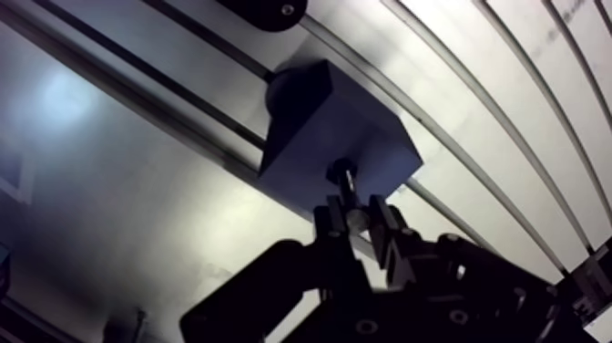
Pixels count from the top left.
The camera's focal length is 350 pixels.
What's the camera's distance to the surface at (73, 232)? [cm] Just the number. 33.6
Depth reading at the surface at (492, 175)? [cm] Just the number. 28.8
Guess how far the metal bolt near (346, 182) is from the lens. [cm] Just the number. 19.4
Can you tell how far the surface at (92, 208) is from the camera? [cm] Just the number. 31.5
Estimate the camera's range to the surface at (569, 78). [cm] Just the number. 22.9
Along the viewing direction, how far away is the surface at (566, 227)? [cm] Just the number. 32.3
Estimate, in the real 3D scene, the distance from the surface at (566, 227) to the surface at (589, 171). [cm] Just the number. 7.6
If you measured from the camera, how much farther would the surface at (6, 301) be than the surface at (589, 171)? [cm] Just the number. 14.9
